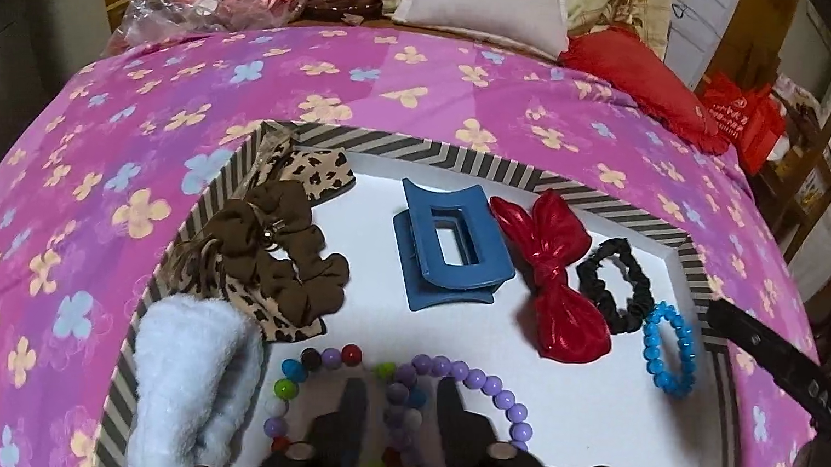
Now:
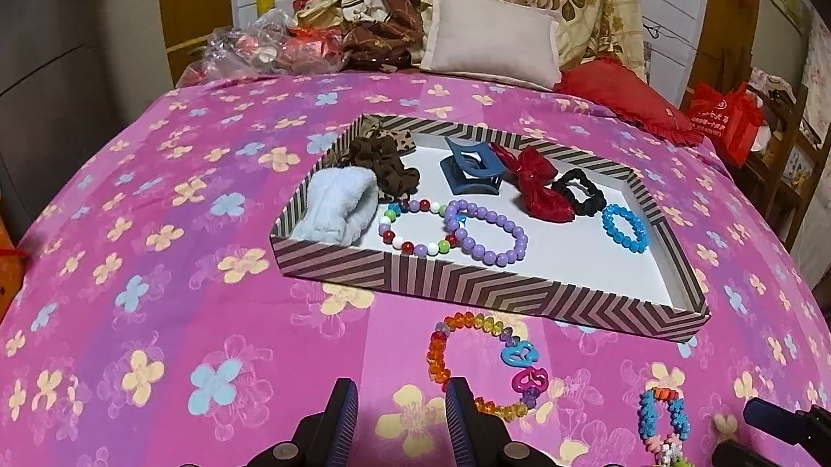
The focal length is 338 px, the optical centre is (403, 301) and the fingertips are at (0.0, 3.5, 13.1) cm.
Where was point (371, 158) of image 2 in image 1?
[251, 252]
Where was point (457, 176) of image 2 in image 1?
[419, 273]
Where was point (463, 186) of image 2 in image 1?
[429, 298]
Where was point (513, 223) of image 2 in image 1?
[512, 395]
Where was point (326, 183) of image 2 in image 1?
[156, 355]
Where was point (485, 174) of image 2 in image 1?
[471, 281]
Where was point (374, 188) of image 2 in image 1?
[251, 339]
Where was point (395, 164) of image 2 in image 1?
[299, 255]
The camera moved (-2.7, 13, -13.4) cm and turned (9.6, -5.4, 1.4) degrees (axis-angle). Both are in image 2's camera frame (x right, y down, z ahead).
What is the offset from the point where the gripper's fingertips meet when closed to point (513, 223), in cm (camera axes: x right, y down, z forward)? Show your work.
In image 1: (512, 395)
Lens distortion: small
Corrected for the turn = (512, 395) rotated by (-9.6, 5.4, -1.4) degrees = (560, 461)
Disparity in y = 461 - 223 = 238 px
Pixels from centre = 461 - 301 = 160 px
Depth = (focal length · move down - pixels from centre · move ahead) / disparity = (338 · 13 - 160 · (-13.4)) / 238 = (4394 - (-2144)) / 238 = 6538 / 238 = 27.5 cm
Right of the camera ≈ 9.5 cm
Down from the camera ≈ -6.7 cm
From the fingertips = (right, down, depth) - fingertips = (9.5, -6.7, 27.5) - (0.0, 3.5, 13.1) = (9.5, -10.2, 14.4) cm
Between the fingers? no
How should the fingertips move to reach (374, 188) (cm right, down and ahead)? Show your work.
In image 1: (251, 339)
Lens distortion: small
Corrected for the turn = (251, 339) rotated by (-9.6, 5.4, -1.4) degrees = (285, 399)
Disparity in y = 399 - 188 = 211 px
Pixels from centre = 399 - 301 = 98 px
Depth = (focal length · move down - pixels from centre · move ahead) / disparity = (338 · 13 - 98 · (-13.4)) / 211 = (4394 - (-1313.2)) / 211 = 5707.2 / 211 = 27.0 cm
Right of the camera ≈ -2.4 cm
Down from the camera ≈ -9.4 cm
From the fingertips = (right, down, depth) - fingertips = (-2.4, -9.4, 27.0) - (0.0, 3.5, 13.1) = (-2.4, -12.9, 13.9) cm
Between the fingers? no
